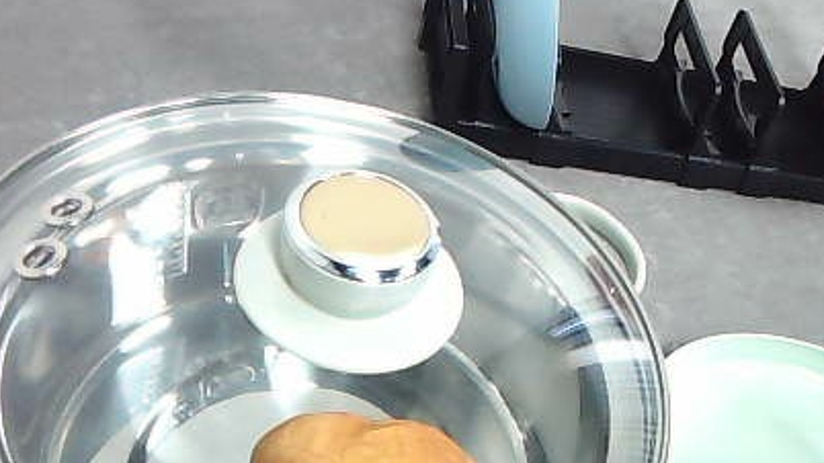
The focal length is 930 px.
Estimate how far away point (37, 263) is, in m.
0.314
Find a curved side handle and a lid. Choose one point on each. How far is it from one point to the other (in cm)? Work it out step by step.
Curved side handle: at (585, 212), depth ≈ 42.4 cm
Lid: at (97, 386), depth ≈ 35.2 cm
Difference across the image ≈ 20.3 cm
Depth difference = 42.4 − 35.2 = 7.2 cm
Total distance = √(difference across the image² + depth difference²) = √(20.3² + 7.2²) = 21.5 cm
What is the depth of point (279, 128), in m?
0.370
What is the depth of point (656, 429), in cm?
34.0
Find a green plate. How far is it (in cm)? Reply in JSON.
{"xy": [790, 433], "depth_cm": 55.0}
